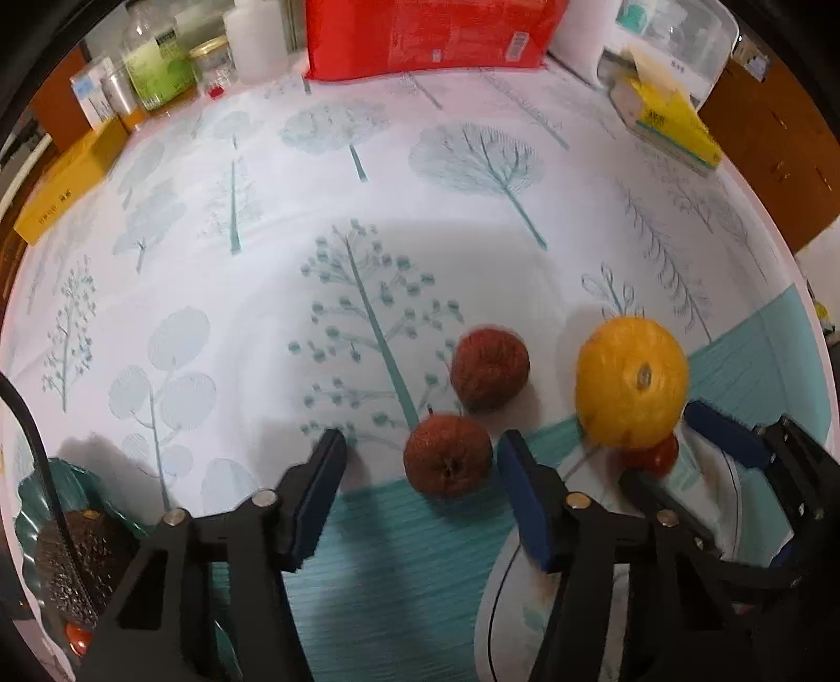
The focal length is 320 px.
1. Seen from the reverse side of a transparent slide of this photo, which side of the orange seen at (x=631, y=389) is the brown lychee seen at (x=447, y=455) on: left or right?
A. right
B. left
A
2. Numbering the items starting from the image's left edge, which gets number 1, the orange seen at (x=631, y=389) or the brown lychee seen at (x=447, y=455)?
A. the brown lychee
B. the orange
A
